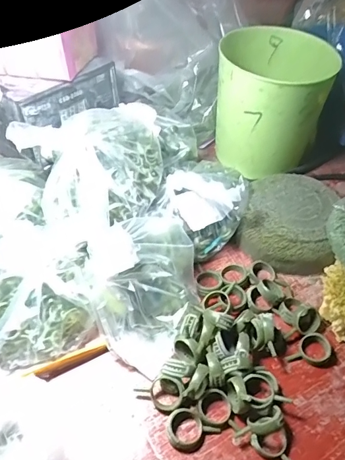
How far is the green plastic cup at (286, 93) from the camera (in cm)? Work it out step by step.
Endpoints: (274, 26), (274, 174)
Real size ~ 15.6 cm
Size in the image = 174 - 26 = 148 px
Focal length ~ 430 px
Distance = focal length * real size / size in the image = 430 * 15.6 / 148 = 45.3 cm
